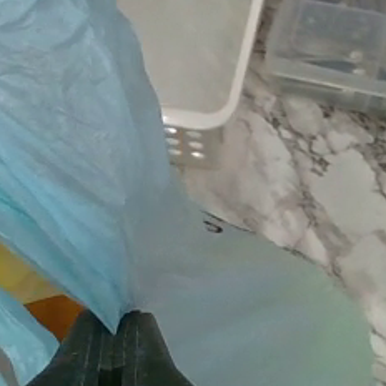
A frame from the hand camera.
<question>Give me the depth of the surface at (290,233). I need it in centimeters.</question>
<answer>Somewhere near 40.7 centimeters.</answer>
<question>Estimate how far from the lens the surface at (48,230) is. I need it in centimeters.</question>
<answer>Approximately 13.0 centimeters.</answer>
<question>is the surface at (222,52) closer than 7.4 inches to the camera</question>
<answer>no</answer>
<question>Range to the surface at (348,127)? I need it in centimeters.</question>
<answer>It's 43.4 centimeters away.</answer>
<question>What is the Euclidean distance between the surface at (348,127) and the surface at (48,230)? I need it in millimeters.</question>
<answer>About 333 millimeters apart.</answer>
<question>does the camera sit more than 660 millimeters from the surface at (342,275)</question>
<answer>no</answer>
